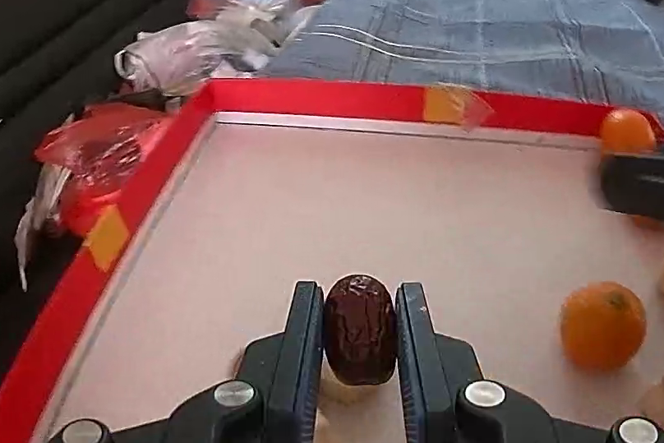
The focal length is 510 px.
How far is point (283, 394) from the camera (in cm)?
8.0
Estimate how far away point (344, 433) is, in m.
0.145
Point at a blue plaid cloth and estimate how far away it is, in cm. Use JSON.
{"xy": [448, 11], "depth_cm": 43.5}
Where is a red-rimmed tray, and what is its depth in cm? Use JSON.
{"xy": [270, 182], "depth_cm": 24.9}
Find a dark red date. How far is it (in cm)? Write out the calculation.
Position in the image: (357, 308)
Opposite edges: (360, 274), (360, 385)
Span in the image = 385 - 274 = 111 px
True span ≈ 2.6 cm
Distance from the camera = focal length * true span / span in the image = 510 * 2.6 / 111 = 11.9 cm
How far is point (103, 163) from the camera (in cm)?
63.3
